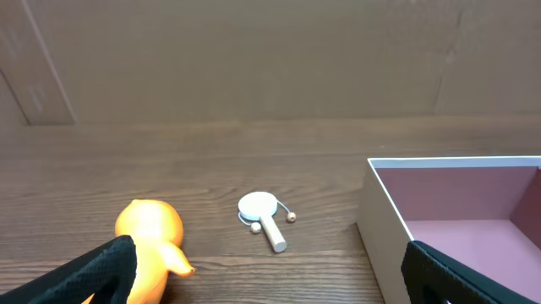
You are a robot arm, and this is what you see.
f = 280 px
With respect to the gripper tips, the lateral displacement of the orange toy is 11.9 cm to the left.
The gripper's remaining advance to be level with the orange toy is 13.7 cm.
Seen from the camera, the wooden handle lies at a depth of 29.9 cm.
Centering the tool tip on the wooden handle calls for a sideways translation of 0.3 cm to the right.
